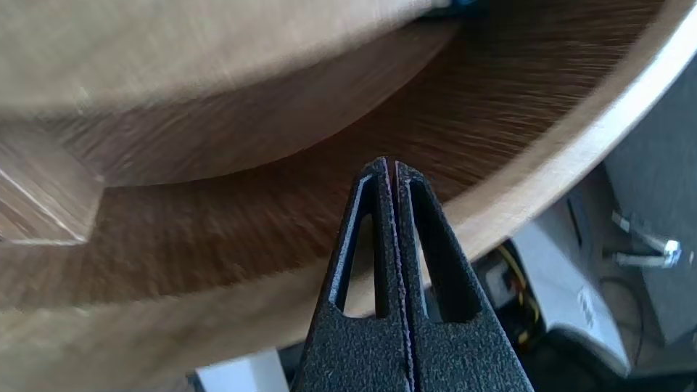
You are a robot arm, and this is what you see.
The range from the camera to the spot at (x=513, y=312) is 69.4 centimetres.
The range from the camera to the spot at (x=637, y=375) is 31.7 centimetres.
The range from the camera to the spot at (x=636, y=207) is 79.2 centimetres.
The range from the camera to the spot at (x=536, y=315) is 67.5 centimetres.
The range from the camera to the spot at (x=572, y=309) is 72.7 centimetres.
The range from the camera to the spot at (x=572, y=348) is 37.3 centimetres.
